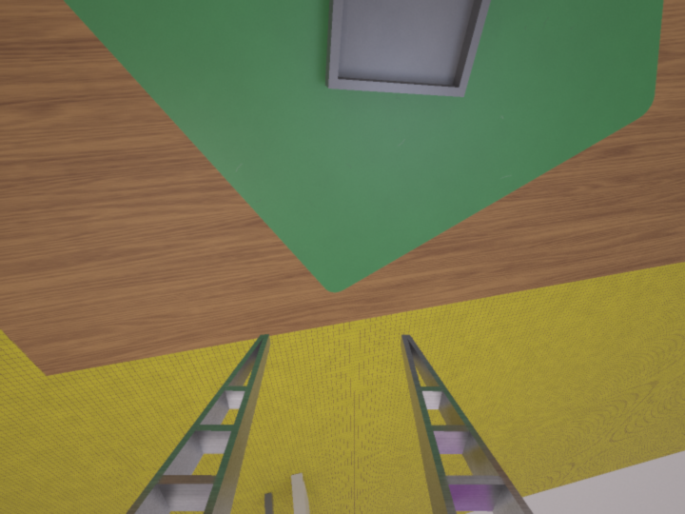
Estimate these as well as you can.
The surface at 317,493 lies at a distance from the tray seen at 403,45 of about 284.6 cm.
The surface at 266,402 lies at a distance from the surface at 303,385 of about 20.0 cm.
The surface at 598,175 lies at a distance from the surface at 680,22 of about 12.7 cm.
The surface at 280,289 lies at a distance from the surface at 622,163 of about 36.8 cm.
